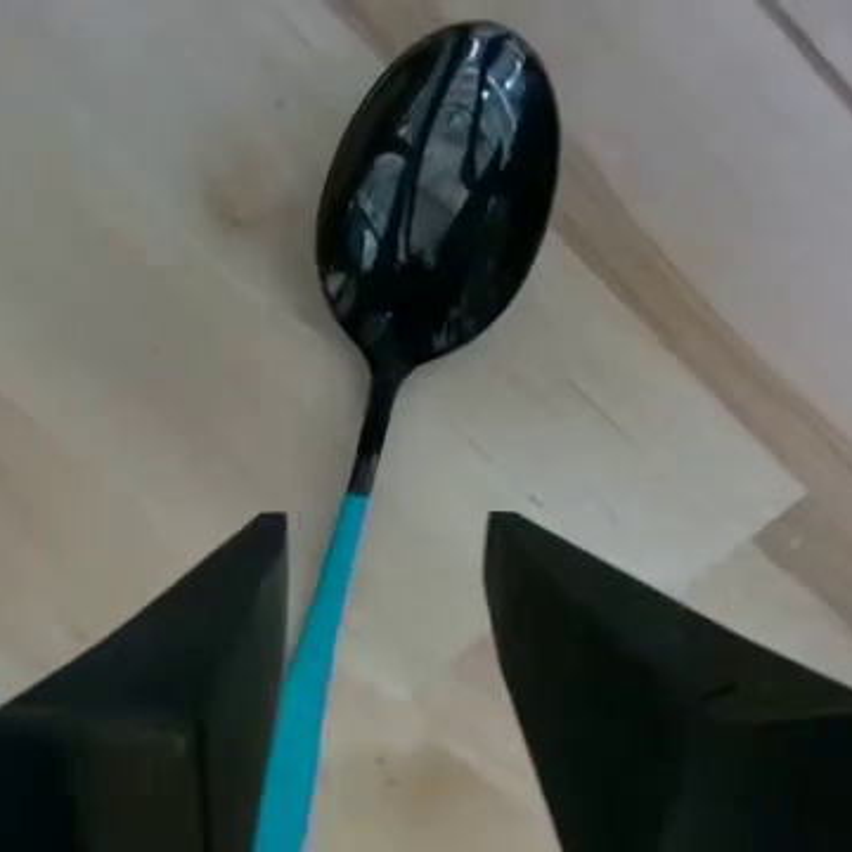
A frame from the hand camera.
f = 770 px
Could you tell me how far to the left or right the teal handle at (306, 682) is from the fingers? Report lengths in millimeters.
Left 16 mm.
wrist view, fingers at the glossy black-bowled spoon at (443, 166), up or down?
Up.
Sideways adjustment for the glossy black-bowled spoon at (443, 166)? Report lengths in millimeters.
Right 5 mm.
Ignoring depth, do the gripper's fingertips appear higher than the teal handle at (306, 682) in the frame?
Yes.
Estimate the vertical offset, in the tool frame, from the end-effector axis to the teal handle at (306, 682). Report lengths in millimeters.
Down 51 mm.
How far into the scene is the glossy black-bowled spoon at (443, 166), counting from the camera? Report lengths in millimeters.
108 mm.
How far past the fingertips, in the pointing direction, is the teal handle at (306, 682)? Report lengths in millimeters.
34 mm.
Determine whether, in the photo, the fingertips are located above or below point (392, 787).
Above.
